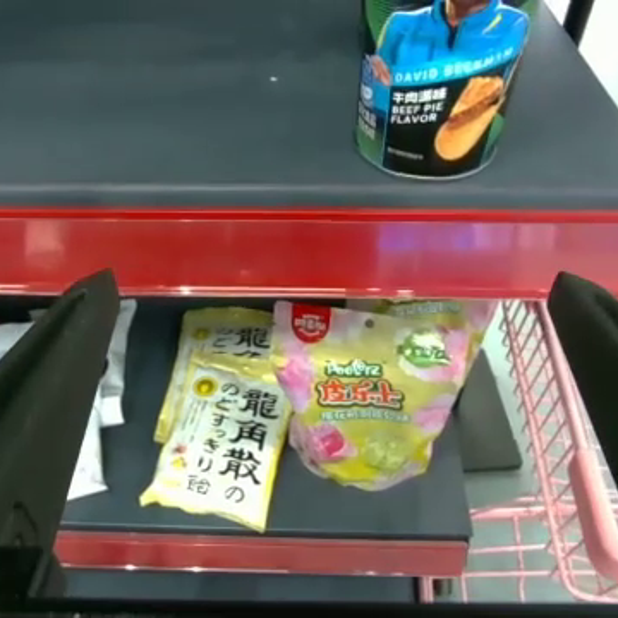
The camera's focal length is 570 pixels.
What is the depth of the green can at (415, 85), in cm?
22.6
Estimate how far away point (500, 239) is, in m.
0.24
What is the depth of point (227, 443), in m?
0.60
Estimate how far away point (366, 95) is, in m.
0.23
